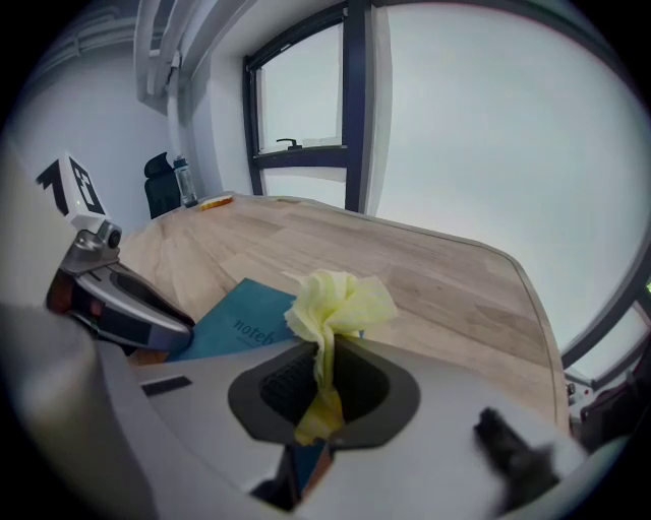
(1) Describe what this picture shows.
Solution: A gripper holds a crumpled pale yellow cloth or tissue-like item above a wooden table with a teal notebook on it, in a white room with large frosted windows and another robotic device at the left.
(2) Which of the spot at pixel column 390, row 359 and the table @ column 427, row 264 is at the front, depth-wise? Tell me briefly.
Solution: The spot at pixel column 390, row 359, I think.
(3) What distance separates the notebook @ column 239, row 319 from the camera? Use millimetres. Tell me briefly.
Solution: The camera is 128 mm from the notebook @ column 239, row 319.
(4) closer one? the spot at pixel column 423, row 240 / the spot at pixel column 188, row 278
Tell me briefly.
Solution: Going with the spot at pixel column 188, row 278.
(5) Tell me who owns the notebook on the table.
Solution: I can't tell from the photo who owns the notebook.
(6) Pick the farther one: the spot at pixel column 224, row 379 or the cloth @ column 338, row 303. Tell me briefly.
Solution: Probably the cloth @ column 338, row 303.
